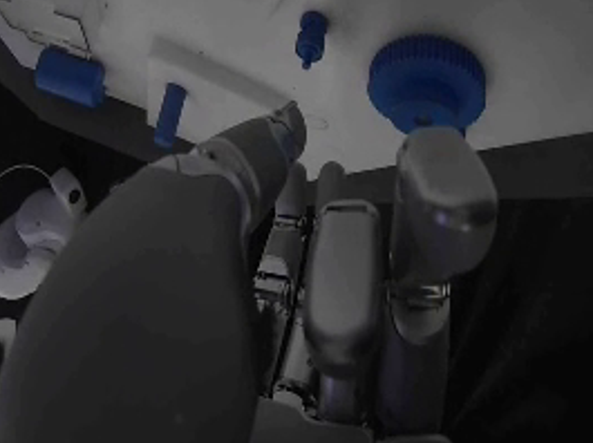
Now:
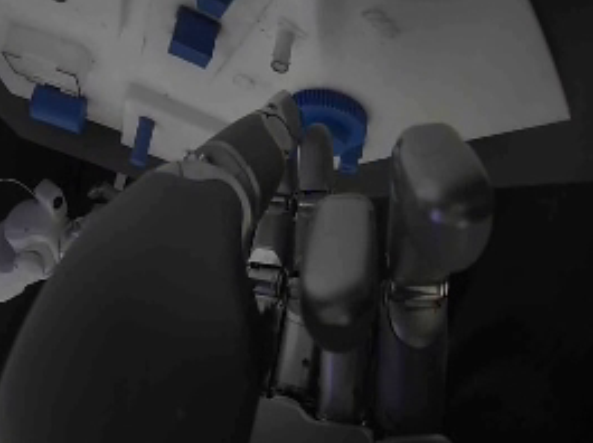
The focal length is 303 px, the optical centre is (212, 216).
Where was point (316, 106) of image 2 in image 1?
[419, 59]
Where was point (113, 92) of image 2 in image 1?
[134, 55]
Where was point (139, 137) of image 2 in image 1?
[165, 113]
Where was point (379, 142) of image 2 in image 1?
[487, 125]
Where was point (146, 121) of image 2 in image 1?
[175, 91]
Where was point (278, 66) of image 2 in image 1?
out of view
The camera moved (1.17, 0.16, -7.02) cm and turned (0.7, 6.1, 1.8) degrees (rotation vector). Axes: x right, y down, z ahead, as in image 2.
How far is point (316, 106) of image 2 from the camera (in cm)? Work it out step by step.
Match in image 1: (419, 59)
Lens distortion: too large to triangulate
Estimated depth ≈ 18.6 cm
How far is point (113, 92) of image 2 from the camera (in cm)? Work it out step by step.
Match in image 1: (134, 55)
Lens distortion: too large to triangulate
Estimated depth ≈ 28.1 cm
